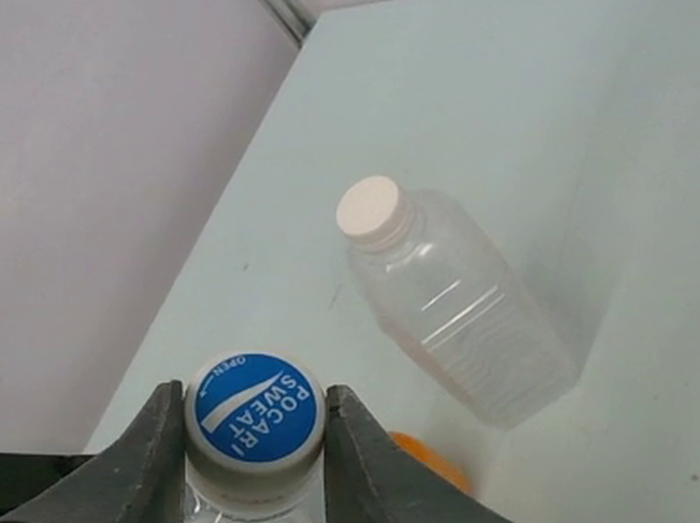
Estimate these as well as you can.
Rotating the picture 90 degrees counterclockwise, which would sit farther right, the large bottle located at <443, 292> or the white cap located at <375, 211>?
the large bottle
When carrying the large bottle located at <443, 292> past obstacles, does the arm need more clearance than with the white cap located at <375, 211>?
yes
